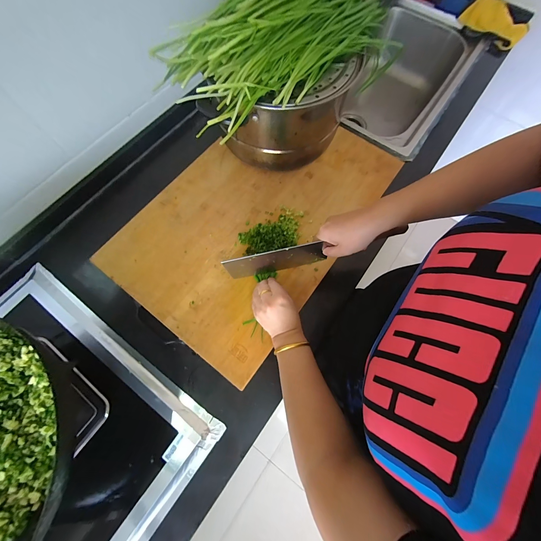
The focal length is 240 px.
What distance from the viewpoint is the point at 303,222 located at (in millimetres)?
507

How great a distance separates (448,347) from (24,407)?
492mm

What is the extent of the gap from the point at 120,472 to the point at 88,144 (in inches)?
26.21

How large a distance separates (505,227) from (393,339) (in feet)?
0.369

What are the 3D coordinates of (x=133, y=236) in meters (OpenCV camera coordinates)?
(-0.274, -0.068, 0.488)

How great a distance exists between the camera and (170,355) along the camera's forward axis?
1.447 ft

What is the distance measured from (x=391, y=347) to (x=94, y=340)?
0.486 meters

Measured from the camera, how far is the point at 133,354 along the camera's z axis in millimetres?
440

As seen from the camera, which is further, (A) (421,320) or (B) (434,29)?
(B) (434,29)

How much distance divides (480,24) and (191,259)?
3.541 feet

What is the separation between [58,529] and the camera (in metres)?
0.483

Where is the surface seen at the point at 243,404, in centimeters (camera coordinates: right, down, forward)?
(-4.7, 22.8, 41.4)

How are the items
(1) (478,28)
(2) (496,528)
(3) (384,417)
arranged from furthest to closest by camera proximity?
(1) (478,28) > (3) (384,417) > (2) (496,528)

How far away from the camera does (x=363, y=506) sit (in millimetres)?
187

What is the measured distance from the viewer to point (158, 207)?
51.5 cm

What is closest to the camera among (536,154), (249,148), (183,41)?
(536,154)

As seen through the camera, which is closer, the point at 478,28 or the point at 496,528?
the point at 496,528

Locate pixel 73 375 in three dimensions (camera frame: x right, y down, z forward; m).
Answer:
(-0.332, 0.177, 0.409)

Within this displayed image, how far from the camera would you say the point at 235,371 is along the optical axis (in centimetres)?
41.8

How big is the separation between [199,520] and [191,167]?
25.23 inches

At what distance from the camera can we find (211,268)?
475mm

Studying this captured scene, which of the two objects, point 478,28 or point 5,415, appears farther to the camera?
point 478,28

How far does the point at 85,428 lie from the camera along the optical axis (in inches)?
14.99
